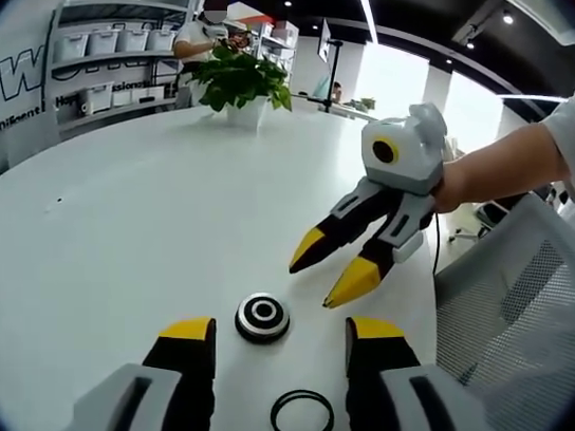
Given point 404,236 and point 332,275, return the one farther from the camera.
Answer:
Point 332,275
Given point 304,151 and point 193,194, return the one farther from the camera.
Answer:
Point 304,151
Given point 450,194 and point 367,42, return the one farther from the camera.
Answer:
Point 367,42
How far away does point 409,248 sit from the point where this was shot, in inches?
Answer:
About 6.3 inches
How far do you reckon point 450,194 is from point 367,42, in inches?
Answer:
About 219.8 inches
